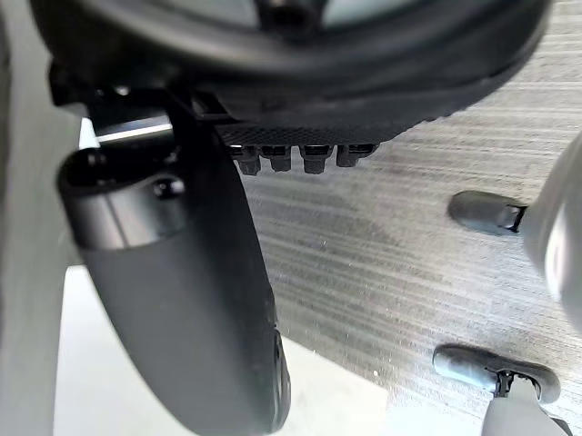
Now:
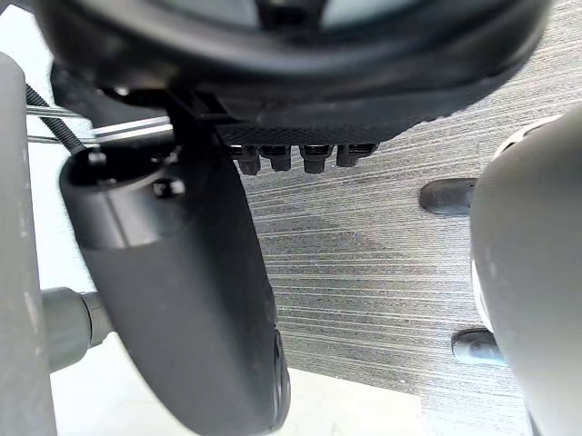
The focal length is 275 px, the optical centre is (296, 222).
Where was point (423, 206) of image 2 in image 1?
[450, 213]
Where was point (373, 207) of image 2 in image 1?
[399, 201]
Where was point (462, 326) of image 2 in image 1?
[450, 339]
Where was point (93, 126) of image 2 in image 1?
on the gripper
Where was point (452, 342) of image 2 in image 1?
[435, 351]
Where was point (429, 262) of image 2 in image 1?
[437, 270]
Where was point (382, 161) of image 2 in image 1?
[422, 156]
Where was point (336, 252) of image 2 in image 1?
[348, 236]
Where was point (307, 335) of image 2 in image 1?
[297, 307]
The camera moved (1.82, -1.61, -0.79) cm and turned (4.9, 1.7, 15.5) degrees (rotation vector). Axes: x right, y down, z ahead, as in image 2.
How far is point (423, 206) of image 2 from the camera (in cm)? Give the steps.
In image 1: (450, 213)
Lens distortion: small
Without the rotation = (450, 213) rotated by (-4.9, -1.7, -15.5) degrees = (434, 197)
Shift in x = 434 − 423 = 11 px
Pixels from centre = 434 − 296 = 138 px
Depth = (focal length × move right − pixels from centre × move ahead) ÷ shift = (275 × 1.82 − 138 × (-0.79)) ÷ 11 = (500.5 − (-109.02)) ÷ 11 = 609.52 ÷ 11 = 55.4 cm
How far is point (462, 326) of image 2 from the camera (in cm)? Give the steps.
In image 1: (450, 339)
Lens distortion: small
Without the rotation = (450, 339) rotated by (-4.9, -1.7, -15.5) degrees = (474, 319)
Shift in x = 474 − 462 = 12 px
Pixels from centre = 474 − 296 = 178 px
Depth = (focal length × move right − pixels from centre × move ahead) ÷ shift = (275 × 1.82 − 178 × (-0.79)) ÷ 12 = (500.5 − (-140.62)) ÷ 12 = 641.12 ÷ 12 = 53.4 cm
